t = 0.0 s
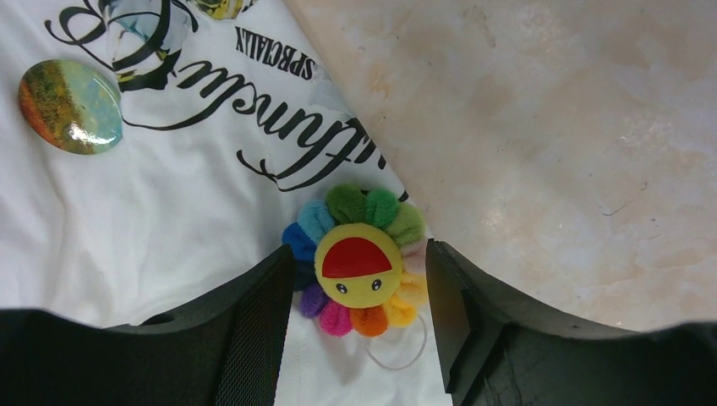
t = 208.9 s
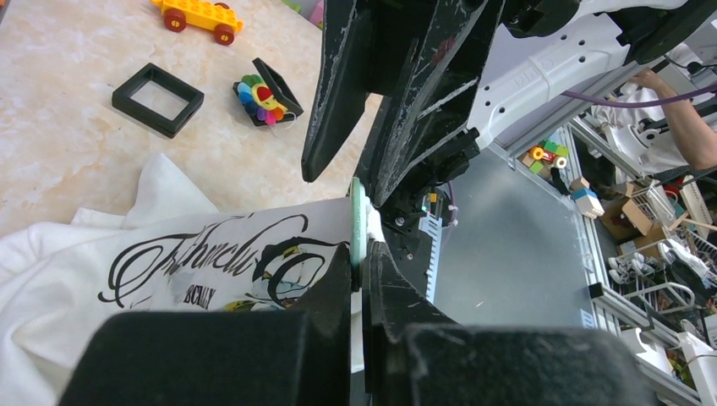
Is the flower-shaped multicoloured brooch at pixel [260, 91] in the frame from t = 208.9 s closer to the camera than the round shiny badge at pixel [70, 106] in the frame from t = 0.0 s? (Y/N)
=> N
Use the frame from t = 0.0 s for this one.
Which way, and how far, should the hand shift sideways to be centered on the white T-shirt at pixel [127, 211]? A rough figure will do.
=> left by 118 mm
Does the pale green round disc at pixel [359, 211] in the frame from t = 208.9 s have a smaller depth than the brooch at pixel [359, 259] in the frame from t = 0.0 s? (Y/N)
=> Y
